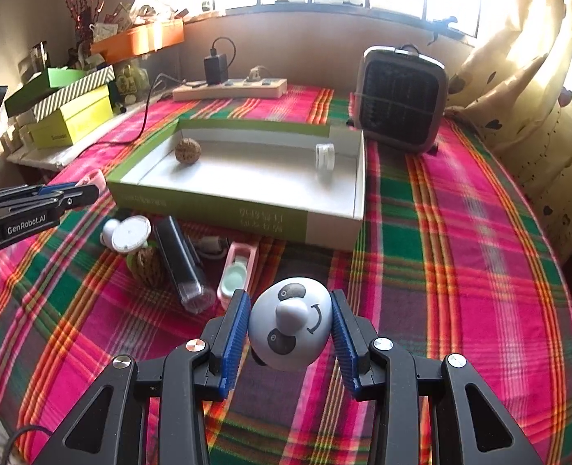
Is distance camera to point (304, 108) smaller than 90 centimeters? Yes.
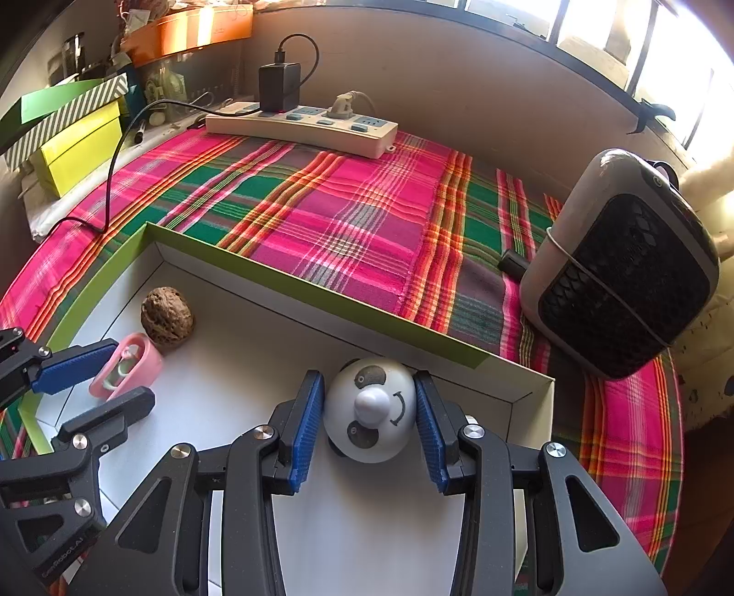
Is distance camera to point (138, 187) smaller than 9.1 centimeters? No.
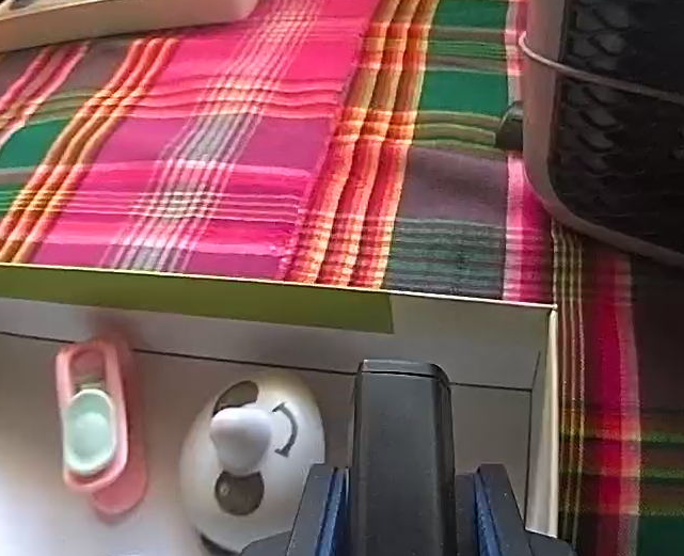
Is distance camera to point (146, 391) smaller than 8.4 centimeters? No.
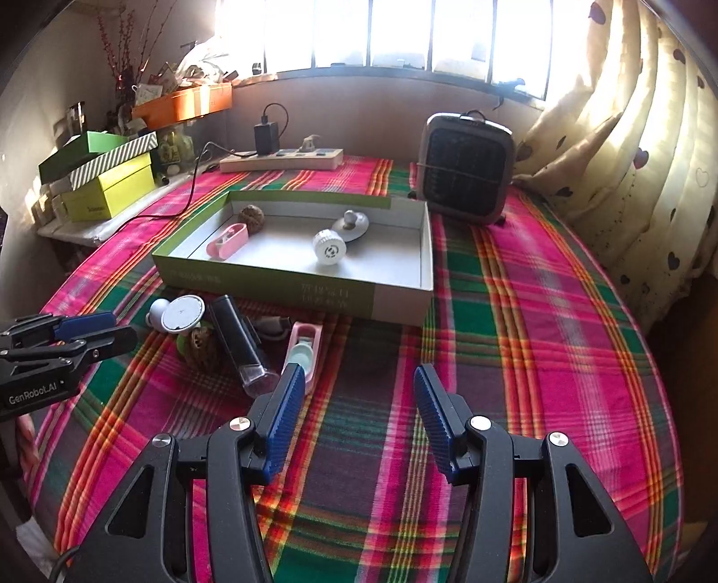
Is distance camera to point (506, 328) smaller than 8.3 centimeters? No.
